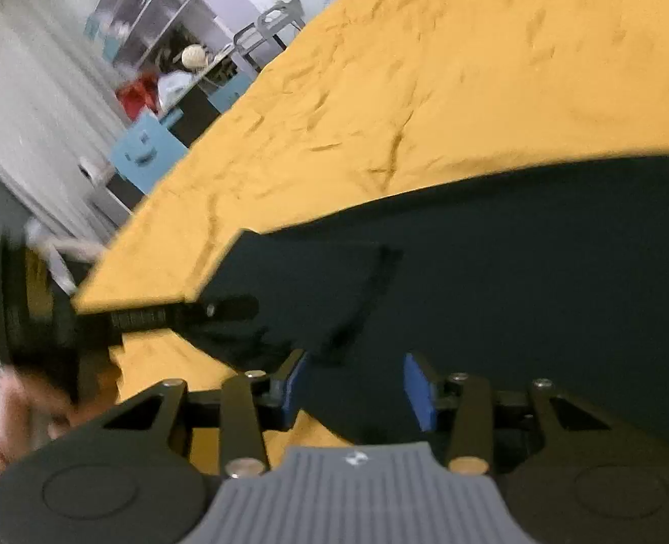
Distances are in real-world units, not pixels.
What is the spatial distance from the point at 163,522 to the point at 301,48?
1267mm

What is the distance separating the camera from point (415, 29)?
0.739 metres

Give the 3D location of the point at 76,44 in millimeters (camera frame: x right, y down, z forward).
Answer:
(-2053, -1740, 2017)

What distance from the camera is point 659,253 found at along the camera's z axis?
0.526ft

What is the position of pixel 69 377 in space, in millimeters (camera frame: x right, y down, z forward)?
(-179, 70, 200)

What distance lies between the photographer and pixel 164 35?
2090 millimetres

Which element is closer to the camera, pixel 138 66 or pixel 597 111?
pixel 597 111

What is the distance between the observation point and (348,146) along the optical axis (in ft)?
1.649

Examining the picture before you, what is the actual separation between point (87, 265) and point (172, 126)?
103.3 centimetres

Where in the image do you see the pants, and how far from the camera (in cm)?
(540, 282), 20.7 cm

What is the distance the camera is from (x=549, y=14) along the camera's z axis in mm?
417

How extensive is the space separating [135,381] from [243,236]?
24.3 centimetres

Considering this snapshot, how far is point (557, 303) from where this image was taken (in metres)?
0.193

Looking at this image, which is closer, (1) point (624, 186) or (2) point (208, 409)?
(2) point (208, 409)

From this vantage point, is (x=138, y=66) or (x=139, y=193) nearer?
(x=139, y=193)

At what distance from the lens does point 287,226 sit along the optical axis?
1.479 feet

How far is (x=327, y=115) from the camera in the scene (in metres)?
0.651

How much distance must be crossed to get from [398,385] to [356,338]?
0.058 metres
